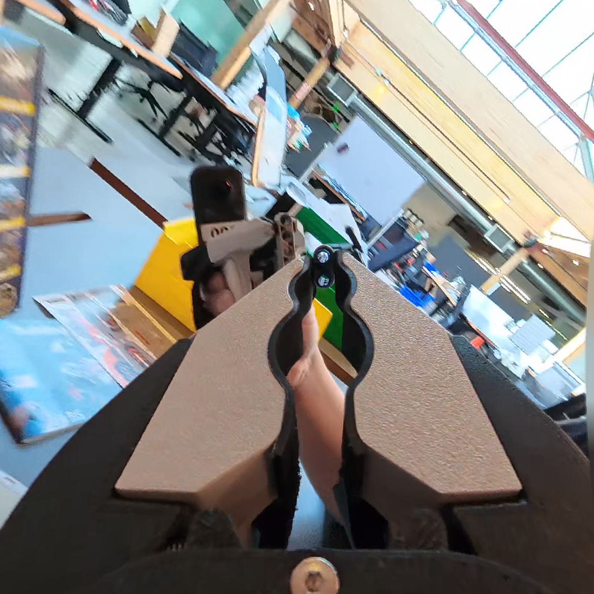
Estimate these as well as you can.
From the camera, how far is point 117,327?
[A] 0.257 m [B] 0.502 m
B
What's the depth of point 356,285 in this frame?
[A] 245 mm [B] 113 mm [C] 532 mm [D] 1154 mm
B
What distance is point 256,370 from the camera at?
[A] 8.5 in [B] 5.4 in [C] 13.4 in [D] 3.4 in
D
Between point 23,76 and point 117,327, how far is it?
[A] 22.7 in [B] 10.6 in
B
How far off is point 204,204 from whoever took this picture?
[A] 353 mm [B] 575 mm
A
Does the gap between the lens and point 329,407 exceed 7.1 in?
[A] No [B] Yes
B
